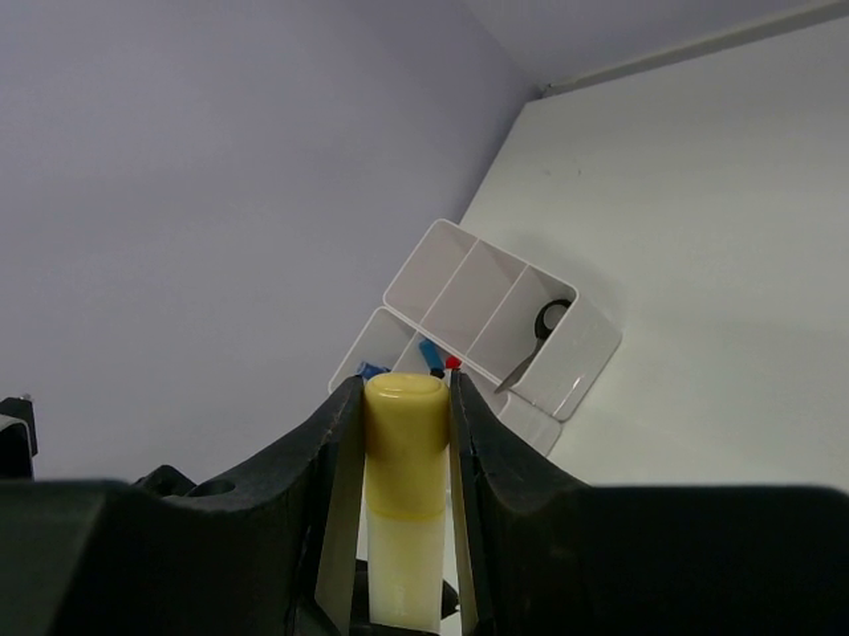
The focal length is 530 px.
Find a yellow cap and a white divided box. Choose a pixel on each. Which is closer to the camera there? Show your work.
Yellow cap: at (405, 403), depth ~ 12.9 cm
White divided box: at (464, 294), depth ~ 46.1 cm
Depths: 12.9 < 46.1
Closer: yellow cap
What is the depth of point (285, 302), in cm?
63.8
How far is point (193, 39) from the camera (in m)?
0.540
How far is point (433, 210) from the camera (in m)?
0.712
